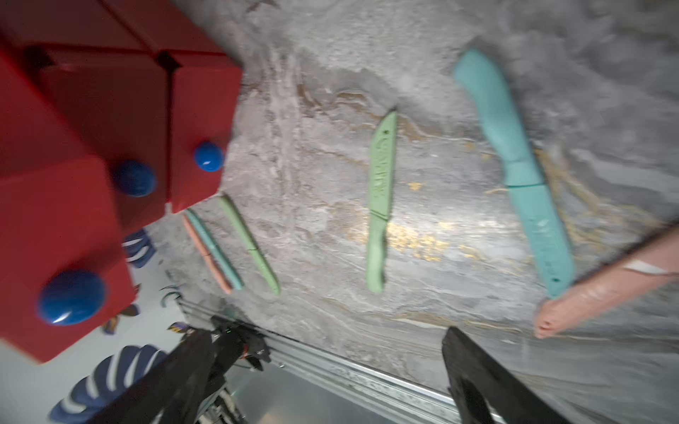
Prompt: Which direction, left or right, aligns the end effector with the teal plastic knife at (477, 72)?
Response: right

Prompt: I want to know how far the teal plastic knife at (477, 72) is from the camera.
Response: 14.5 cm

Prompt: Homework: in the wrist camera image, how far above or below the gripper axis is the teal plastic knife at (477, 72)?
Response: up: 9.2 cm

